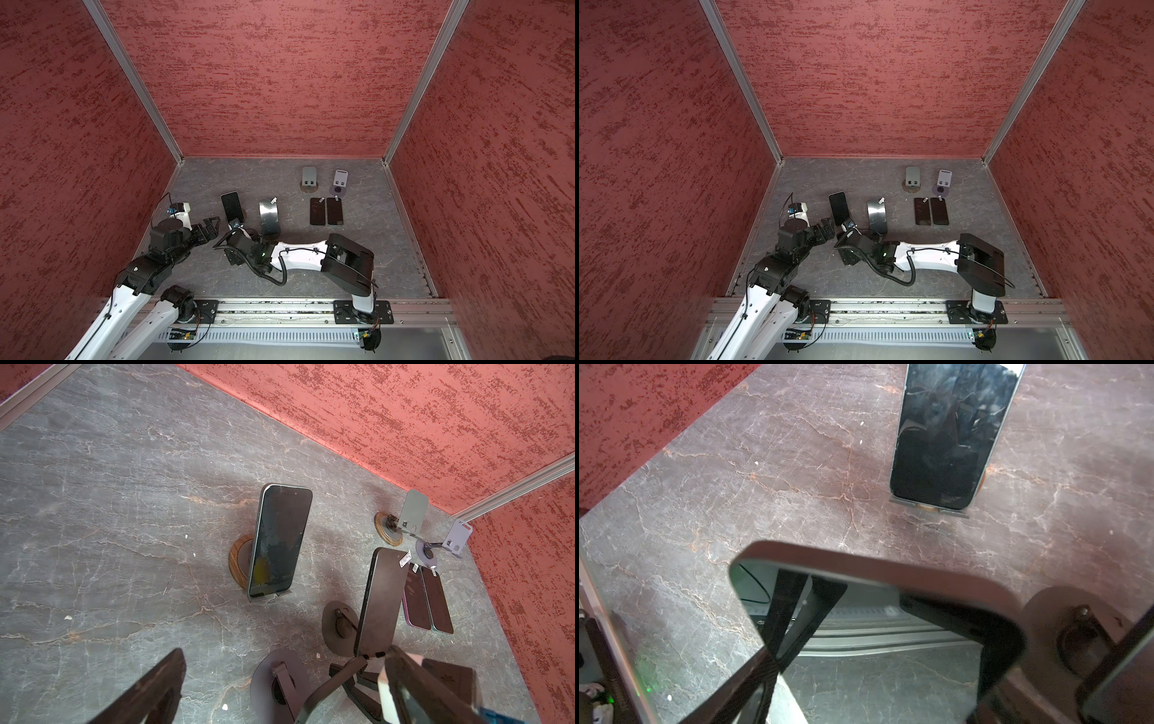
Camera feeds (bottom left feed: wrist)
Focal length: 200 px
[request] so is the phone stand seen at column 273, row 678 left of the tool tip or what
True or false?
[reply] True.
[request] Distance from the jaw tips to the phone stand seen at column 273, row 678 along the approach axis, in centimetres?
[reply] 10.4 cm.
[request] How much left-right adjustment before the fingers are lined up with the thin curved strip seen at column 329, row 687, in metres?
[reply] 0.034 m to the right.
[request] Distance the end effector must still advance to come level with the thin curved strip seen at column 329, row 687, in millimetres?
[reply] 28 mm.
